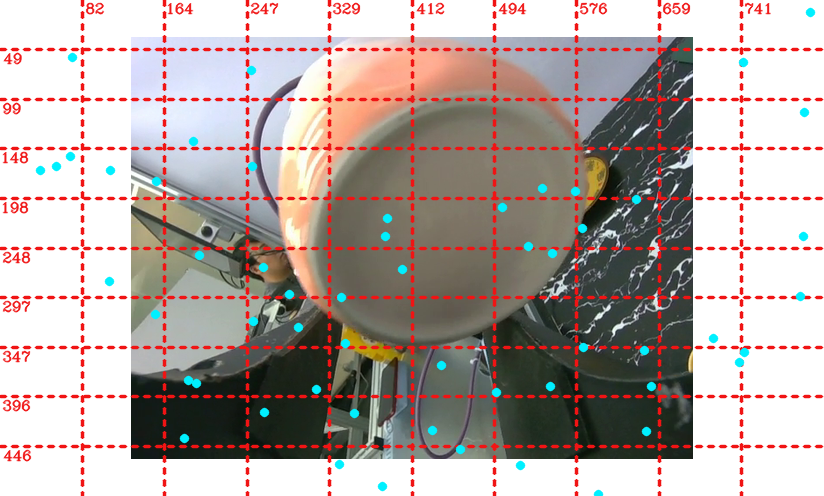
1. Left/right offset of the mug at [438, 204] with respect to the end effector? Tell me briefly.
Roughly 0.007m right for the mug at [438, 204].
